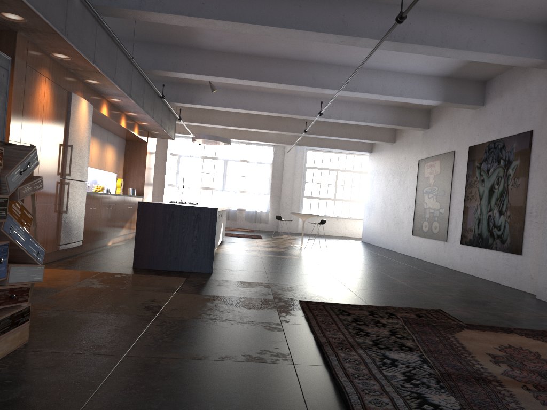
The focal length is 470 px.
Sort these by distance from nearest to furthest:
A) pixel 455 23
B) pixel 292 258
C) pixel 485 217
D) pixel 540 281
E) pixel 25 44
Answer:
pixel 25 44
pixel 455 23
pixel 540 281
pixel 485 217
pixel 292 258

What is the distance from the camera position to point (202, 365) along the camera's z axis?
118 inches

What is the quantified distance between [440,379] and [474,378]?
24 centimetres

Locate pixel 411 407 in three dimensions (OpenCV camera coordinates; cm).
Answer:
(64, 104, 255)

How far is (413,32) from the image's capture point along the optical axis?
259 inches

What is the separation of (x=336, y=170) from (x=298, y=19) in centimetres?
1498

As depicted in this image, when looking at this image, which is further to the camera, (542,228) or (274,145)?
(274,145)

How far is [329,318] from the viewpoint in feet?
14.8

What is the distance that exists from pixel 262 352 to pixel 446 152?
9200 millimetres

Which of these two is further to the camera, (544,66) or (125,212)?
(125,212)

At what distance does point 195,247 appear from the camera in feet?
22.6

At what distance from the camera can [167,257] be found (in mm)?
6861

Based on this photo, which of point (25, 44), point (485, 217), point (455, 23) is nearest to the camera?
point (25, 44)

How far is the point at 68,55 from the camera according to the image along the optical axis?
19.3 feet

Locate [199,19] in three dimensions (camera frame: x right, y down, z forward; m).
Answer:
(-1.26, -2.63, 6.34)

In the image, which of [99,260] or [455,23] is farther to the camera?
[99,260]

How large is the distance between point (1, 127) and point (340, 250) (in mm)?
10127

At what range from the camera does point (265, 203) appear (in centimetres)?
2058

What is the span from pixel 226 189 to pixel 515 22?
15.2m

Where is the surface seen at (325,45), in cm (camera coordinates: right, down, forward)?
(56, -300, 837)

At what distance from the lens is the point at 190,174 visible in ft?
66.7

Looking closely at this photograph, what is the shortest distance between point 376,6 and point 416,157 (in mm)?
7328

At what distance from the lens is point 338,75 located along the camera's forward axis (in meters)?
9.40
